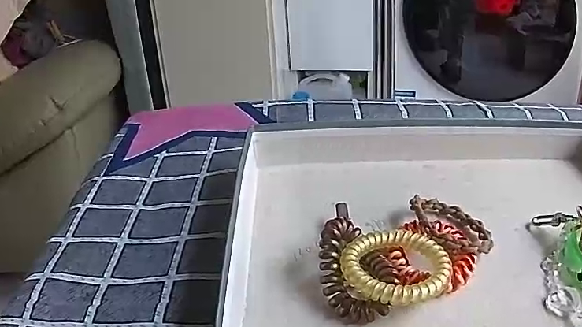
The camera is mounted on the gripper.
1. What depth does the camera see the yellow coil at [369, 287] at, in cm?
22.8 cm.
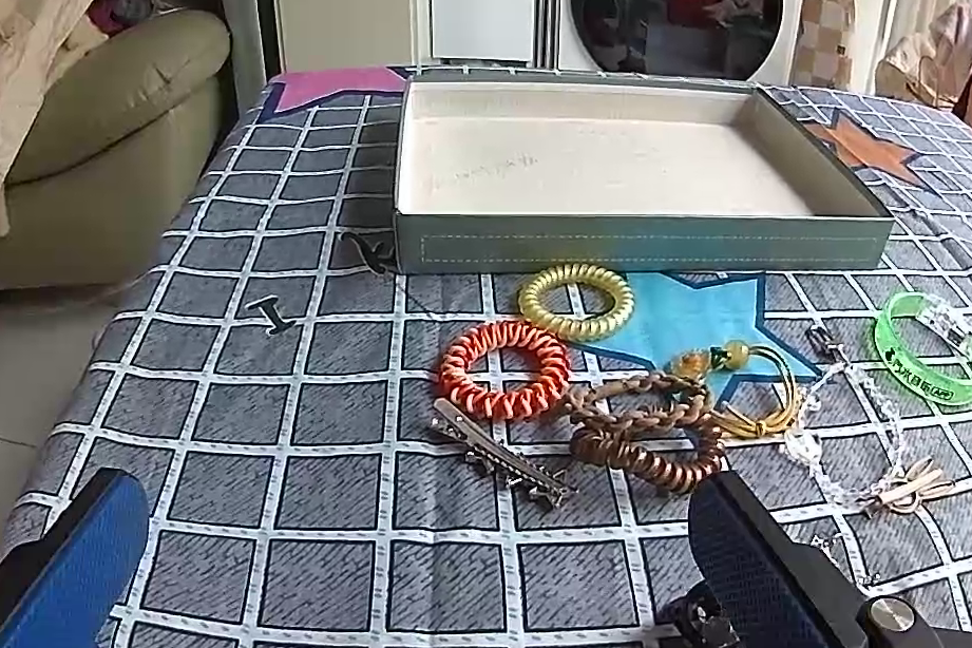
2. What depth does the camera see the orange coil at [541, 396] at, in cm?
25.2 cm.
